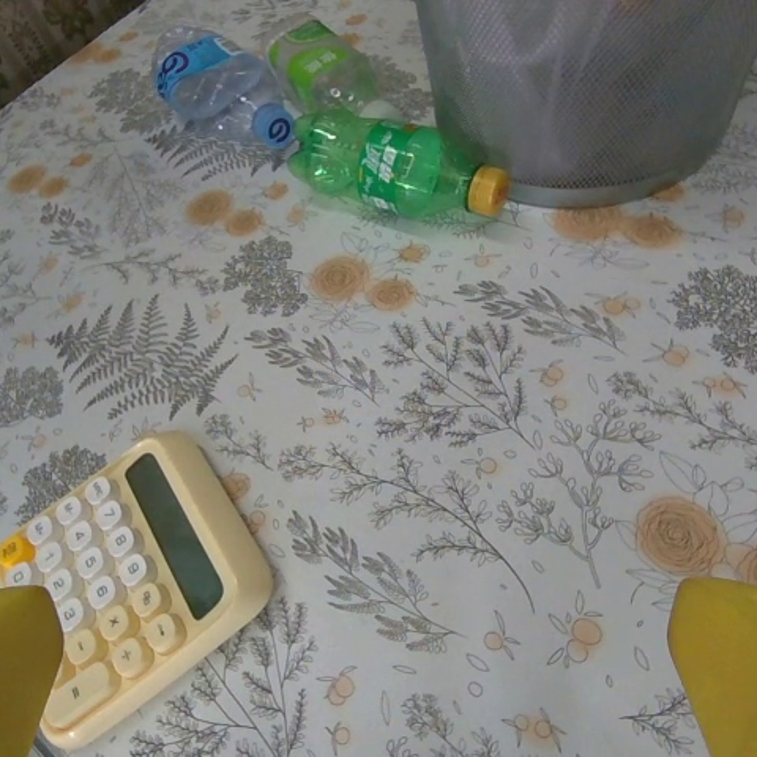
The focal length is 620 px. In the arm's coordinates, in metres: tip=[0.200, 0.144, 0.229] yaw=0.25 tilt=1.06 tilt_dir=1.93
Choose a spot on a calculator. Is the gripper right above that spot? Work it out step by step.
Calculator: at (149, 560)
Spot straight below the gripper: (461, 735)
Error right in the image ≈ -0.151 m
Error up in the image ≈ 0.081 m
Image right, in the arm's axes = (cos(yaw), sin(yaw)) = (cos(0.25), sin(0.25)) = (0.969, 0.247)
Image up, in the arm's axes = (-sin(yaw), cos(yaw)) = (-0.247, 0.969)
Move = error right * image right + error up * image up = -0.151 * (0.969, 0.247) + 0.081 * (-0.247, 0.969) = (-0.166, 0.041) m
New position = tip + move = (0.200, 0.144) + (-0.166, 0.041) = (0.034, 0.185) m
Distance to move = sqrt((-0.166)^2 + 0.041^2) = 0.171 m
Lined up (within 0.02 m)? 0.171 >= 0.02, so no
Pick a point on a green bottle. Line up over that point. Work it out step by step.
Green bottle: at (396, 166)
Spot straight below the gripper: (461, 735)
Error right in the image ≈ -0.003 m
Error up in the image ≈ 0.319 m
Image right, in the arm's axes = (cos(yaw), sin(yaw)) = (cos(0.25), sin(0.25)) = (0.969, 0.247)
Image up, in the arm's axes = (-sin(yaw), cos(yaw)) = (-0.247, 0.969)
Move = error right * image right + error up * image up = -0.003 * (0.969, 0.247) + 0.319 * (-0.247, 0.969) = (-0.082, 0.308) m
New position = tip + move = (0.200, 0.144) + (-0.082, 0.308) = (0.118, 0.452) m
Distance to move = sqrt((-0.082)^2 + 0.308^2) = 0.319 m
Lined up to begin with (within 0.02 m)? 0.319 >= 0.02, so no
